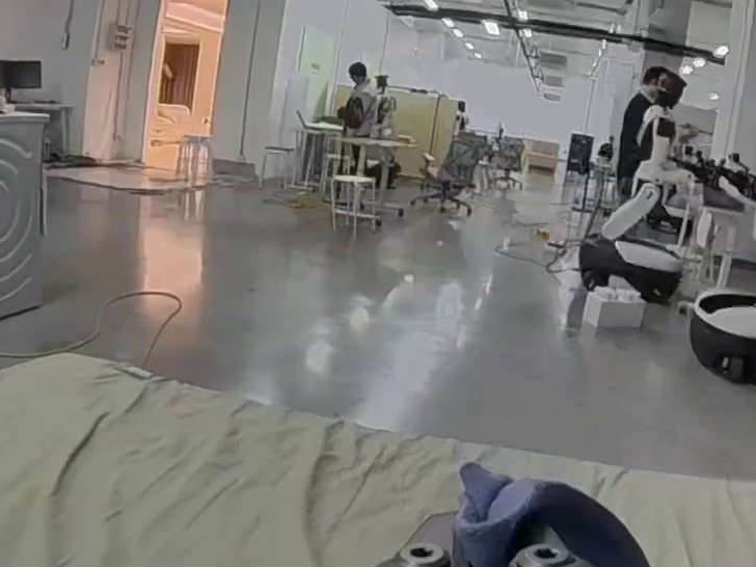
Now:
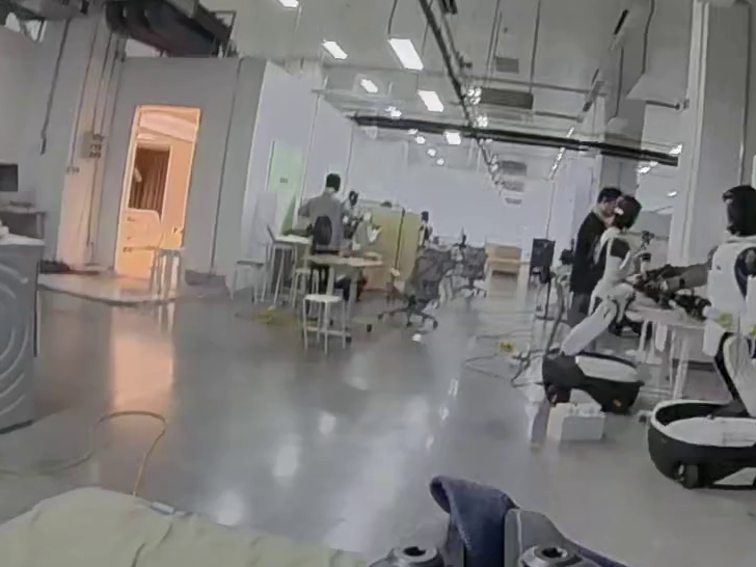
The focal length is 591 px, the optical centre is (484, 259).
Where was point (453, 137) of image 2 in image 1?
[491, 27]
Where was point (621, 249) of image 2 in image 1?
[668, 129]
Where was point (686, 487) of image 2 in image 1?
[730, 381]
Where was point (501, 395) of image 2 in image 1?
[536, 281]
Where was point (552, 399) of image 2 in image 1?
[590, 284]
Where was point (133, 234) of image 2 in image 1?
[162, 128]
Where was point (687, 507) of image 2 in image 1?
[731, 402]
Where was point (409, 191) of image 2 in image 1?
[446, 82]
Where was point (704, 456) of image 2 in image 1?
[750, 349]
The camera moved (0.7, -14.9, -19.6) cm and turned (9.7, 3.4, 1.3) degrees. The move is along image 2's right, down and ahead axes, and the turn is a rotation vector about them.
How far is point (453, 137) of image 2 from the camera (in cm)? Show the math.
In image 1: (491, 27)
Lens distortion: too large to triangulate
Depth ≈ 776.1 cm
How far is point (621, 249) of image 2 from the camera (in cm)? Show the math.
In image 1: (668, 129)
Lens distortion: too large to triangulate
Depth ≈ 396.6 cm
